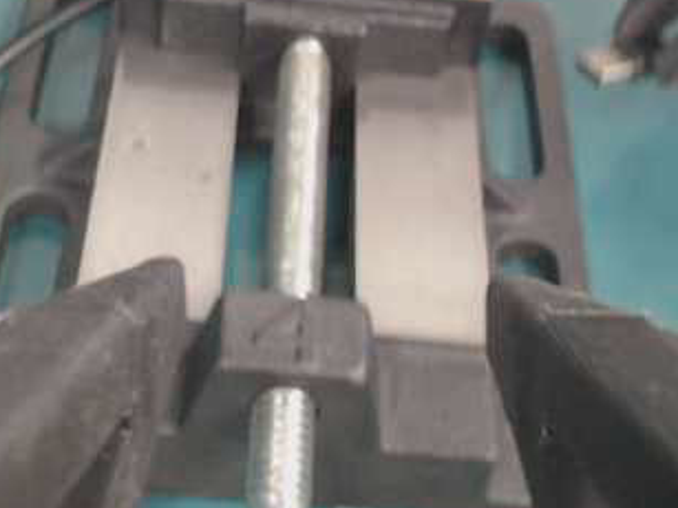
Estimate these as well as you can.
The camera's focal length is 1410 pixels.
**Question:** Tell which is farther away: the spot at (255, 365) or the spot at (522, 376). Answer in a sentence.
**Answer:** Comparing the spot at (255, 365) with the spot at (522, 376), the object at greater depth is the spot at (255, 365).

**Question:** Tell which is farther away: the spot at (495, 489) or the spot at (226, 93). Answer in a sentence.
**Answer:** Comparing the spot at (495, 489) with the spot at (226, 93), the object at greater depth is the spot at (226, 93).

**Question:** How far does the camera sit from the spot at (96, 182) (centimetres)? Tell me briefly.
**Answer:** The spot at (96, 182) sits 35.9 centimeters from the camera.

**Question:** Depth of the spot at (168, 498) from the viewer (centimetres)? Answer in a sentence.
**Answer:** The camera sees the spot at (168, 498) at a depth of 34.0 centimeters.

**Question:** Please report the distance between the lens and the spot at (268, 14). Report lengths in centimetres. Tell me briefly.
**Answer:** The spot at (268, 14) is at a depth of 38.2 centimeters.

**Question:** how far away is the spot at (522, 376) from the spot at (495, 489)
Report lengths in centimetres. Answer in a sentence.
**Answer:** The distance of the spot at (495, 489) from the spot at (522, 376) is about 20.5 centimeters.

